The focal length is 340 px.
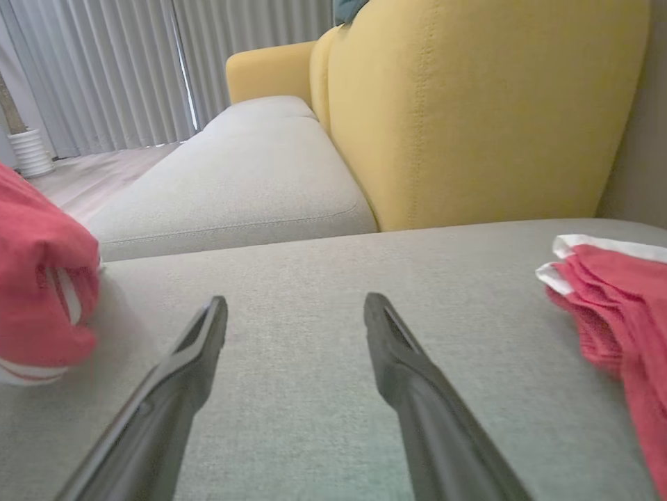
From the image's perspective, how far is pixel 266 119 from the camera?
144.2 cm

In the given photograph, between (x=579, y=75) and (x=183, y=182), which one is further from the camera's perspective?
(x=183, y=182)

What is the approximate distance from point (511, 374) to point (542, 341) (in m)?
0.041

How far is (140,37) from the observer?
303.0cm

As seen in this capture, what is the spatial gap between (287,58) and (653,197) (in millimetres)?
2482

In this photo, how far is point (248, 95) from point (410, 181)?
96.19 inches

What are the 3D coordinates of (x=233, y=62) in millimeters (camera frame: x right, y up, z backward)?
(-730, 1370, -2518)

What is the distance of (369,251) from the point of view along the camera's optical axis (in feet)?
1.167

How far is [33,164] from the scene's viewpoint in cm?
266.0

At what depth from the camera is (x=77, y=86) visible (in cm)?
308.9

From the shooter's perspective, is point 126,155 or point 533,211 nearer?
point 533,211

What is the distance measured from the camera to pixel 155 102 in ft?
10.784

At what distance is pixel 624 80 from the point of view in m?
0.466

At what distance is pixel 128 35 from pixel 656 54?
3806mm

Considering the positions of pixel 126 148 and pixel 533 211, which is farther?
pixel 126 148

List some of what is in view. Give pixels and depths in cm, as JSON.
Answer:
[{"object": "yellow backrest", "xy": [472, 104], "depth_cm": 45.6}]

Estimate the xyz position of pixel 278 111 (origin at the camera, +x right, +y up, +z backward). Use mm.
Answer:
(-268, 661, -1669)

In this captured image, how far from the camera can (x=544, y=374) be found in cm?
20.6
